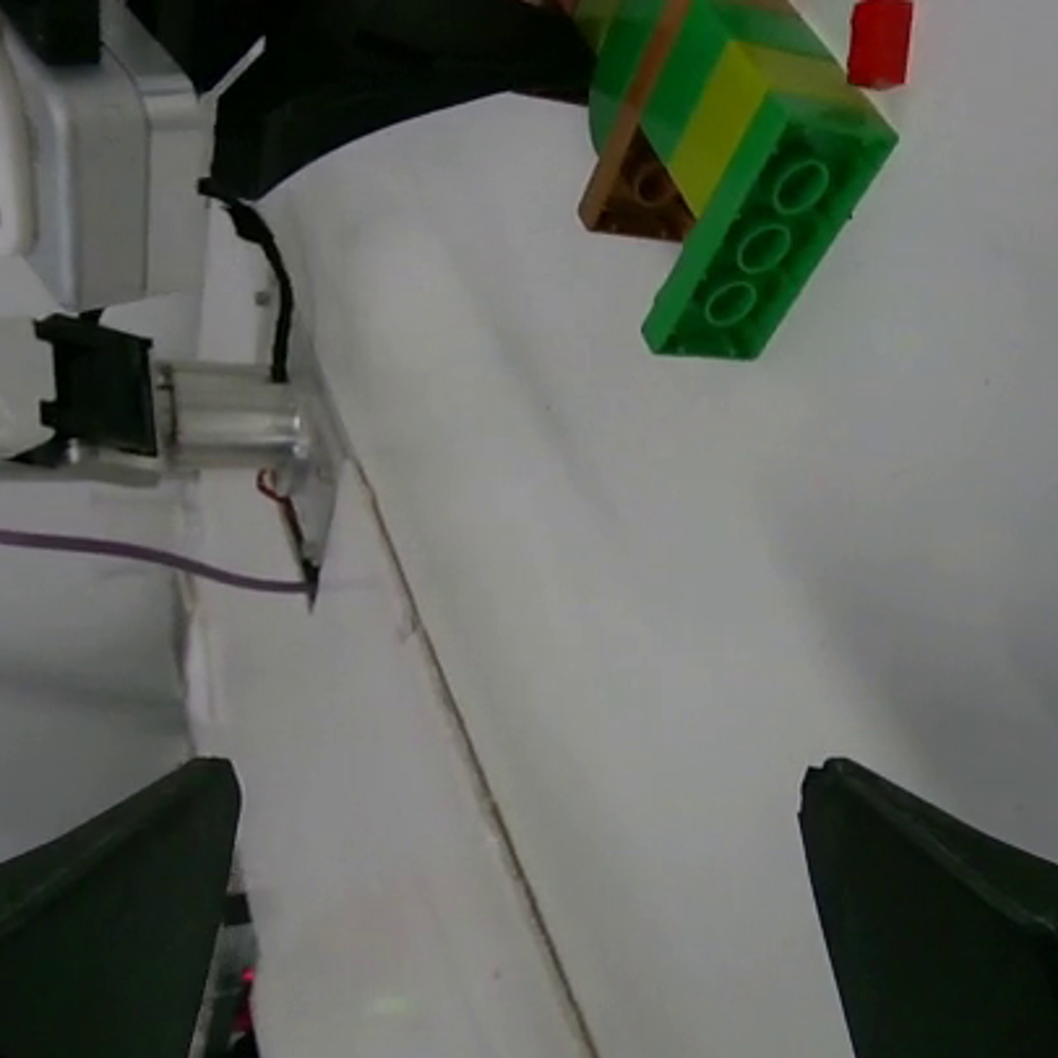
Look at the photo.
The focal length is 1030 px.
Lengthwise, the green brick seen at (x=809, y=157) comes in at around 2.6 in.
